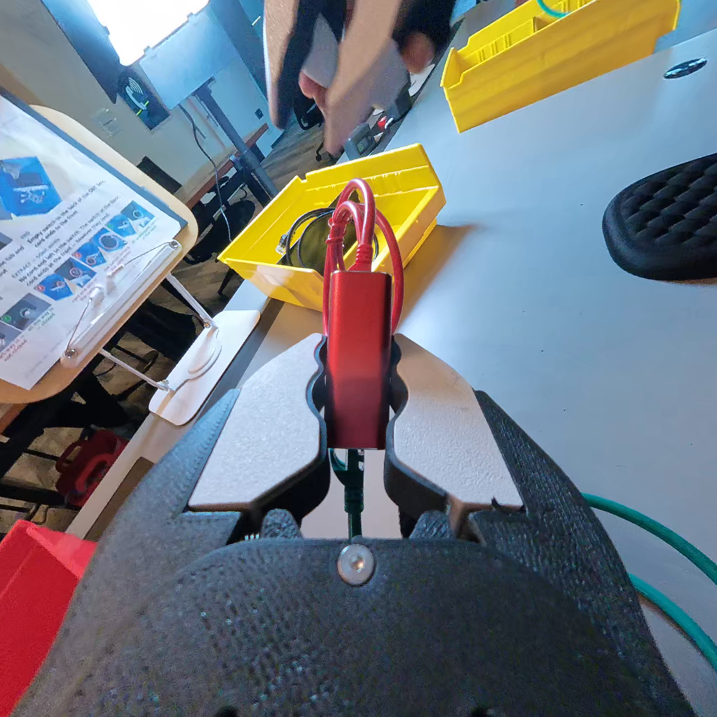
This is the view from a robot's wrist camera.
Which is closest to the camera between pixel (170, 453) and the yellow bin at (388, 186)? pixel (170, 453)
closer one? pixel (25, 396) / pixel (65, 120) pixel (25, 396)
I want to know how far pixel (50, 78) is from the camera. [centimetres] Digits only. 328.6
